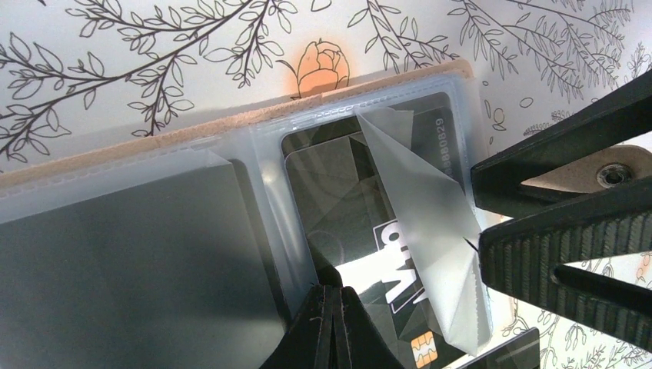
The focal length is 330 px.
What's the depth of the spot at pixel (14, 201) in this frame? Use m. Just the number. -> 0.067
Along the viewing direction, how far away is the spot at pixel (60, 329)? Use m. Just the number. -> 0.070
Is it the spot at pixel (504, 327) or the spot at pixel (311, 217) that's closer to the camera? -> spot at pixel (311, 217)
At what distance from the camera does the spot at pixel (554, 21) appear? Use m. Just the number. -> 0.133
